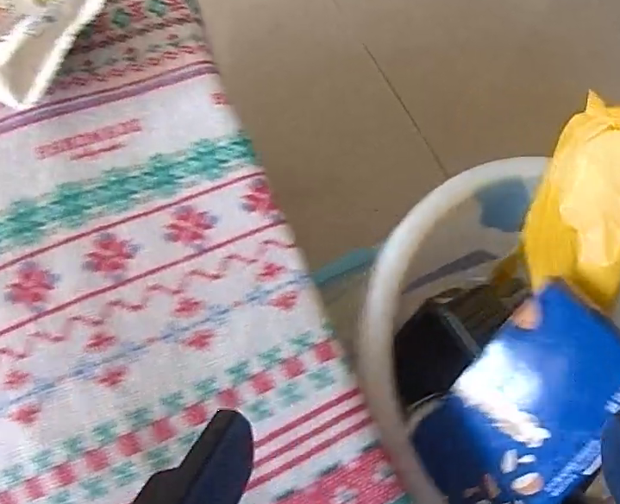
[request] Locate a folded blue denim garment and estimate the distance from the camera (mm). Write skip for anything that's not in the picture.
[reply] skip
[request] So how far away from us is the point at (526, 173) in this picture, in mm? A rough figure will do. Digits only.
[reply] 214
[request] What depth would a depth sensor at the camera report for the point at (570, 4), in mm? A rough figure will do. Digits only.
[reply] 827
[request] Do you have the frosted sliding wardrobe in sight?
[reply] Nope
